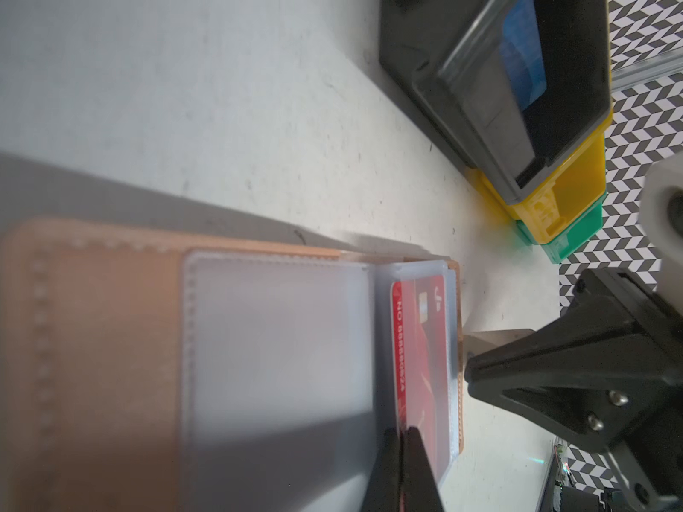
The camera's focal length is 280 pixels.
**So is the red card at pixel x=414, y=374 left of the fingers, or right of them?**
Right

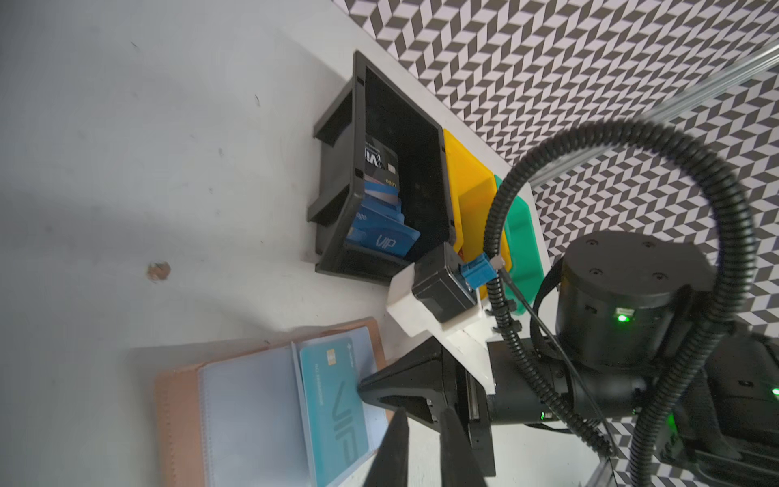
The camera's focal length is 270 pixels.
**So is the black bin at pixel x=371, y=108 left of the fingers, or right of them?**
Left

